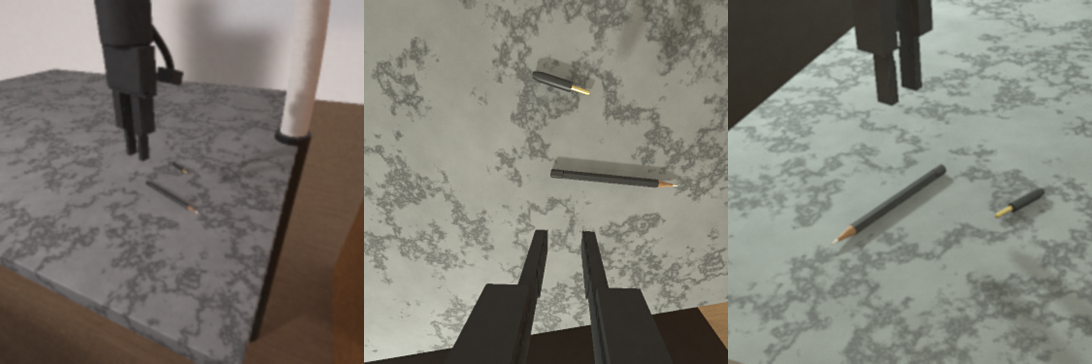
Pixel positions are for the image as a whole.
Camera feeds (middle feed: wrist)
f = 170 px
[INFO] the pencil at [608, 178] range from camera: 6.8 inches.
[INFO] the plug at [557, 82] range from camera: 6.1 inches.
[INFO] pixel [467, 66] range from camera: 6.7 inches.
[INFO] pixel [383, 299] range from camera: 11.2 inches.
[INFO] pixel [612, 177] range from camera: 6.9 inches.
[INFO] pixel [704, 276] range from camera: 8.0 inches.
